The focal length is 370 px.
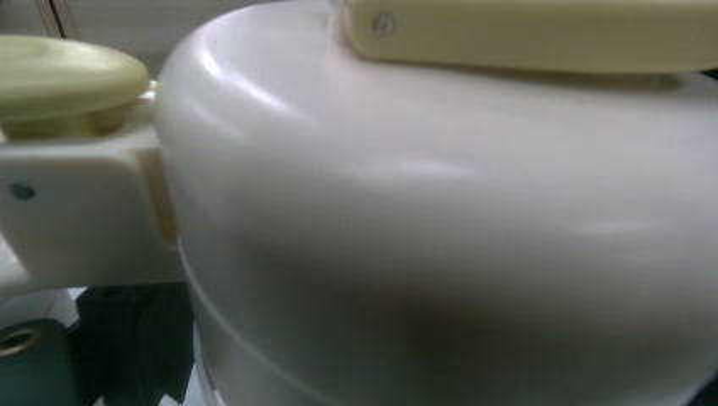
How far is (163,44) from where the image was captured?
121.6cm

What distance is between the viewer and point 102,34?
43.68 inches

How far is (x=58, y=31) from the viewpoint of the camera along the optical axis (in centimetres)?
104.4

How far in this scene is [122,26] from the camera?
3.704ft

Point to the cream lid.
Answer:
[441, 220]
